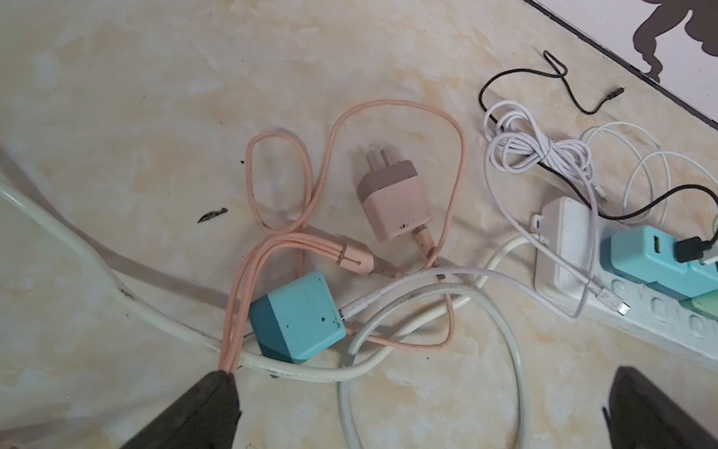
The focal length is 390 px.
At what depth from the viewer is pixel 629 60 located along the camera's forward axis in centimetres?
45.5

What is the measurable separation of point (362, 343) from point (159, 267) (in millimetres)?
131

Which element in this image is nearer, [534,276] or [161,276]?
[161,276]

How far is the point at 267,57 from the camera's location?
1.009 ft

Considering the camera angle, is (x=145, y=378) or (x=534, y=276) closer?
(x=145, y=378)

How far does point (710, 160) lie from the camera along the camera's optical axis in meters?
0.418

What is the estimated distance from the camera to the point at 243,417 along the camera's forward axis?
24.5 centimetres

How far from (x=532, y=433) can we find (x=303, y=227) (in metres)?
0.211

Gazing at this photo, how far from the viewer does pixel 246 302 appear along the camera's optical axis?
0.231 metres

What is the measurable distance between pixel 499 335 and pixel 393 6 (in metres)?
0.292

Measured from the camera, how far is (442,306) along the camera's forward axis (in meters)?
0.286

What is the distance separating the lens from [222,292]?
0.850 feet

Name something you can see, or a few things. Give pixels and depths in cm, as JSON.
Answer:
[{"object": "pink plug", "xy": [390, 201], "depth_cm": 27.2}, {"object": "teal cube plug", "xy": [297, 317], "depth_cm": 23.7}]

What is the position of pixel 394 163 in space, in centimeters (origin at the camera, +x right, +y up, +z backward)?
(3.0, 4.7, -31.0)

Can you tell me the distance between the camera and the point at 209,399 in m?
0.096

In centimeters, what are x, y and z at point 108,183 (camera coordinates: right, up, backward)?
(-14.8, 2.5, -26.0)

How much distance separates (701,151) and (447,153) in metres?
0.360
